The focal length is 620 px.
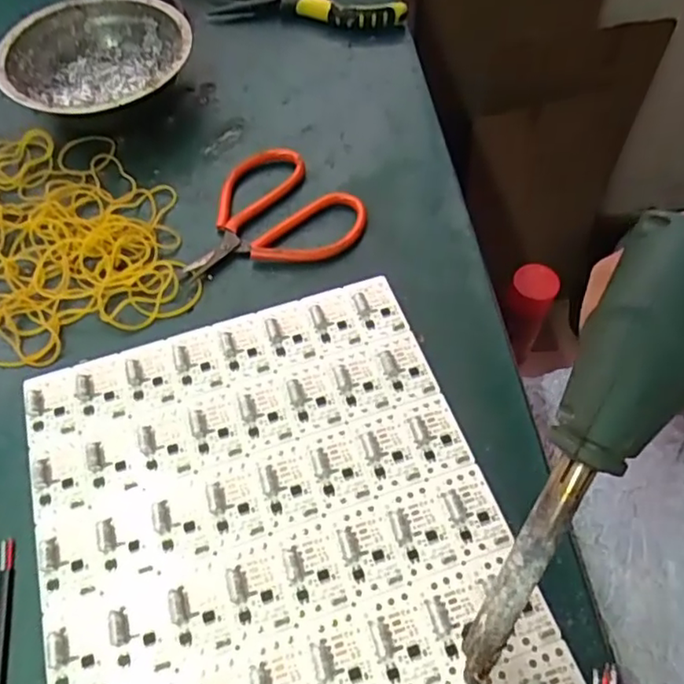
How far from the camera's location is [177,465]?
0.968ft

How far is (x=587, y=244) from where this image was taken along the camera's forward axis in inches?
44.45

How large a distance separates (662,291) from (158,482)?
22.7cm

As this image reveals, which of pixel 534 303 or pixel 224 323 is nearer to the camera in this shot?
pixel 224 323

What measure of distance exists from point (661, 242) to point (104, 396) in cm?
26.0

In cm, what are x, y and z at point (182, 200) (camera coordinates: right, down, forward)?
(-10.1, -9.0, 38.7)

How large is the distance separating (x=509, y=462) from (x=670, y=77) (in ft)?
2.624

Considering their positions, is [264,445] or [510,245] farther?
[510,245]

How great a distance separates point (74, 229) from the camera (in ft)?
1.204

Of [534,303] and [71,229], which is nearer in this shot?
[71,229]

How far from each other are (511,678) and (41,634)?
19.5 centimetres

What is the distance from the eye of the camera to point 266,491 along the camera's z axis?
0.940 ft

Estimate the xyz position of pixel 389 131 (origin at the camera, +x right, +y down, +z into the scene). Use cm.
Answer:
(3.1, -14.0, 40.9)

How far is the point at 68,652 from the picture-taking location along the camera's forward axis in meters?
0.252

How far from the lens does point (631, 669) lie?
0.254 metres

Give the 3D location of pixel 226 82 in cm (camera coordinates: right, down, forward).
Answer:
(-8.3, -18.7, 44.0)

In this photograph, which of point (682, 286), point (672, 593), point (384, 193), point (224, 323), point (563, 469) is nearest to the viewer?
point (682, 286)

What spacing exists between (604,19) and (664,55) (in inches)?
5.20

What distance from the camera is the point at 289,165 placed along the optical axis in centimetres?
40.1

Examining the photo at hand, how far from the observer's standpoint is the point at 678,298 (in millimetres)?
195

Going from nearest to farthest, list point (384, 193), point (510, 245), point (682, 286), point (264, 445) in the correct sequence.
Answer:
point (682, 286) → point (264, 445) → point (384, 193) → point (510, 245)

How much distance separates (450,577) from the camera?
0.878 feet

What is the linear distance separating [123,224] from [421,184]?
0.600 feet
